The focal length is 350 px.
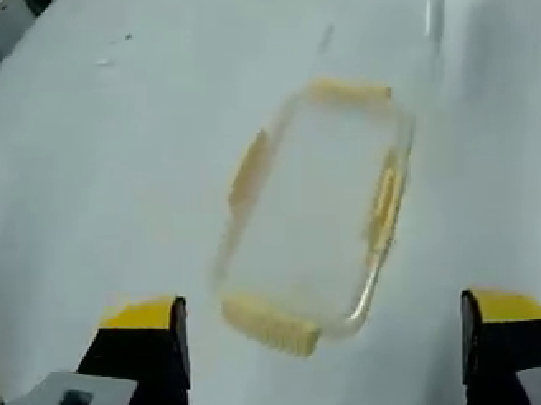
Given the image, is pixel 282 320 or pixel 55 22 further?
pixel 55 22

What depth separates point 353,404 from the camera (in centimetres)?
18.5

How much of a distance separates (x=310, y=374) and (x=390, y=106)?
206 mm

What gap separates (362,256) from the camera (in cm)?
22.0

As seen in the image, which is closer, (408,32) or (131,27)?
(408,32)

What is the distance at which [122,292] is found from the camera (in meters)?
0.269

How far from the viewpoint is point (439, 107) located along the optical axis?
0.243 metres

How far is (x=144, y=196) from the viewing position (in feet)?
0.990

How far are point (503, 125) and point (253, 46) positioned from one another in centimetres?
25.7

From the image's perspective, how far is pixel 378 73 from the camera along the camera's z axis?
27.5cm

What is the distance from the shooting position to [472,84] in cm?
24.0

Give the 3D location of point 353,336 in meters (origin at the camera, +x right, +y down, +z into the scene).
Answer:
(0.048, 0.085, 0.202)

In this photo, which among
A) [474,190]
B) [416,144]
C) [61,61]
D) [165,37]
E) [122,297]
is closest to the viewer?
[474,190]

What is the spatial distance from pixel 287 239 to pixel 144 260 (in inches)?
4.84

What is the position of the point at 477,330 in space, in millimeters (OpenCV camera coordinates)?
(57, 40, 84)

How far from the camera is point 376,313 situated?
0.666 feet

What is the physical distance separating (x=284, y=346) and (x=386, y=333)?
6.4cm
